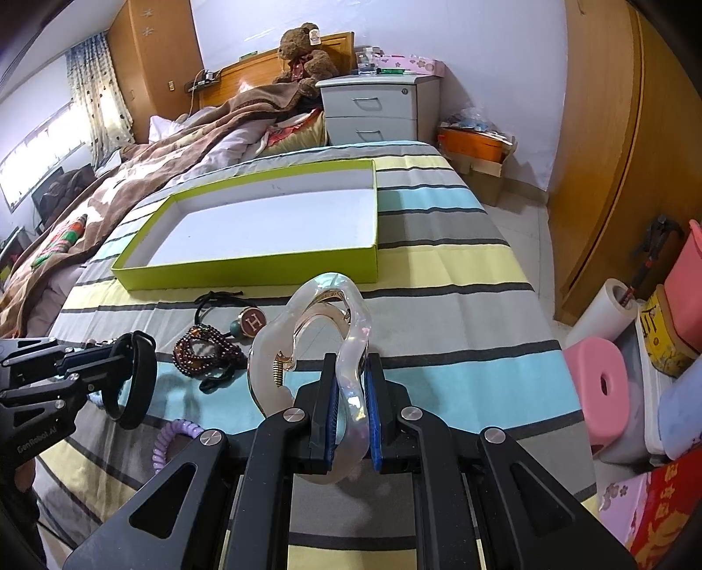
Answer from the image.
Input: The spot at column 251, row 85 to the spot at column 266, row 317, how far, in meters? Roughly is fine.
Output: Just about 1.93 m.
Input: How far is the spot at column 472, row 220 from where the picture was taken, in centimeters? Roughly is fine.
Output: The camera is 23 cm from the spot at column 472, row 220.
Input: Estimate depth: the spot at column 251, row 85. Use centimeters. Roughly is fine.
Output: 133 cm, roughly.
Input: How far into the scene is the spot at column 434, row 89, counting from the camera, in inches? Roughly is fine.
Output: Roughly 34 in.
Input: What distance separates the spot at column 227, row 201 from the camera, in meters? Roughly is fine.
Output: It's about 0.30 m away.
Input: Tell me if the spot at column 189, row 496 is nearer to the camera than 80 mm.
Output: yes
